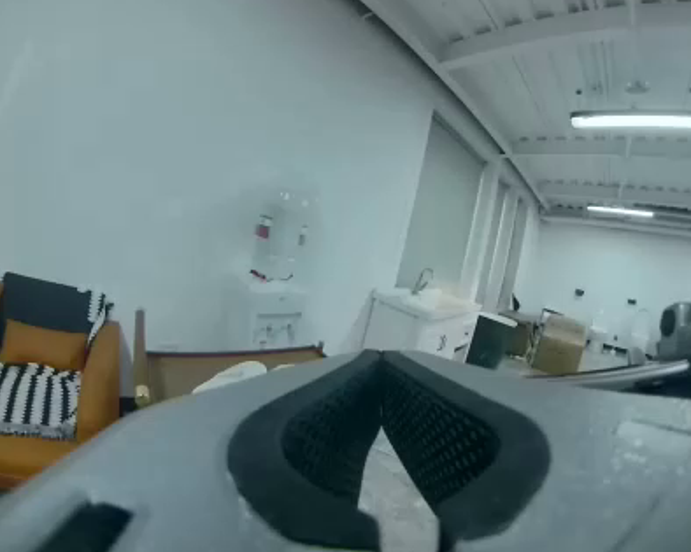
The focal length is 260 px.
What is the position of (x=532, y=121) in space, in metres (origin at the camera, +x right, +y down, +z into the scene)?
(2.312, -1.854, 2.426)

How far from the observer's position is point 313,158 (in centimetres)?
148.6

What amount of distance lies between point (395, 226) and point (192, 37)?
1841mm

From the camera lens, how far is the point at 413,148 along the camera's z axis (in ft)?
6.591

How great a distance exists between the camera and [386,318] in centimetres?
199.9

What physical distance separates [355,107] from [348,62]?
32.6cm

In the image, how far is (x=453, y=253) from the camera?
3.186m

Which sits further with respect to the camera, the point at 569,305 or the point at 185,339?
the point at 569,305

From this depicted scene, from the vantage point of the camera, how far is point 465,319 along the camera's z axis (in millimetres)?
2224

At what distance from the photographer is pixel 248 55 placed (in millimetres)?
1070

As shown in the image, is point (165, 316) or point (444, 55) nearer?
point (165, 316)

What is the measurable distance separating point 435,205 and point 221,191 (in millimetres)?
2207

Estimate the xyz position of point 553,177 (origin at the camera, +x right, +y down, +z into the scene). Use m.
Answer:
(3.903, -1.723, 3.840)

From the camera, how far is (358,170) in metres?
1.717

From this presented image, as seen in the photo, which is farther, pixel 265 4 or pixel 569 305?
pixel 569 305

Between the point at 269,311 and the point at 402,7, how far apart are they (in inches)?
88.77

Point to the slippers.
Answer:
[234, 377]

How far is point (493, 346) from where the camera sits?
273.6cm
